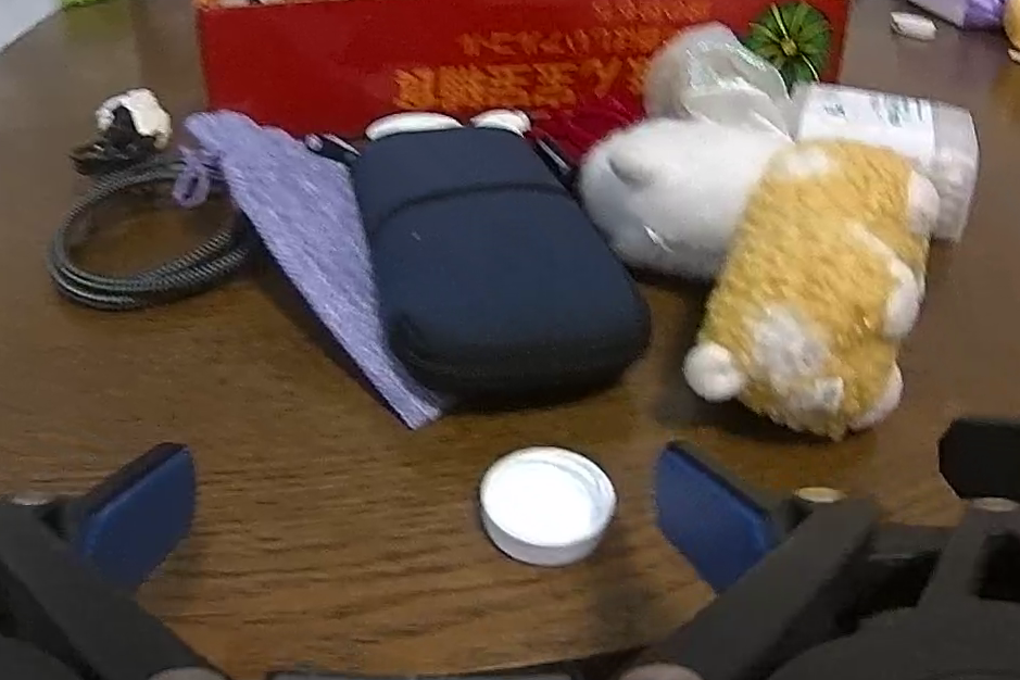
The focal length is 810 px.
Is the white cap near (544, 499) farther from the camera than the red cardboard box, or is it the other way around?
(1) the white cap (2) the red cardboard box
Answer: (2)
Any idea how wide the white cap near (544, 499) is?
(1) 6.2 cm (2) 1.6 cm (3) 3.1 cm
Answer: (3)
